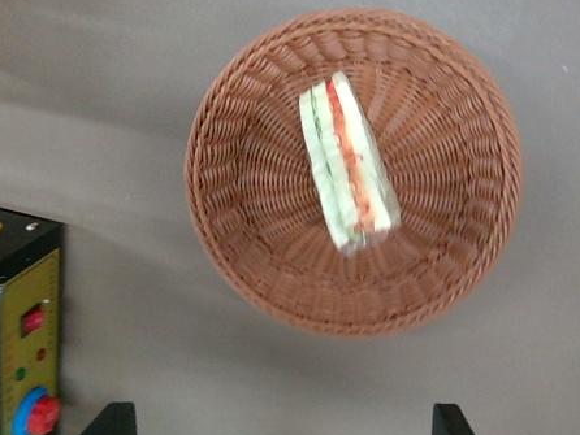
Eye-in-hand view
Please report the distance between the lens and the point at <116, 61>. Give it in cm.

It's roughly 49.2 cm from the lens.

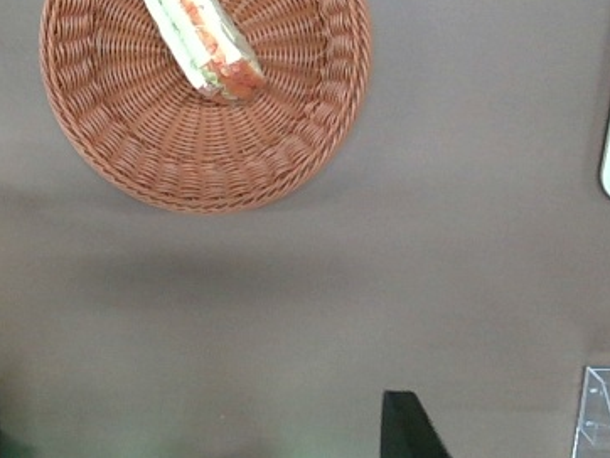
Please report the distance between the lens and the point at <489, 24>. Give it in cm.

It's roughly 62.9 cm from the lens.

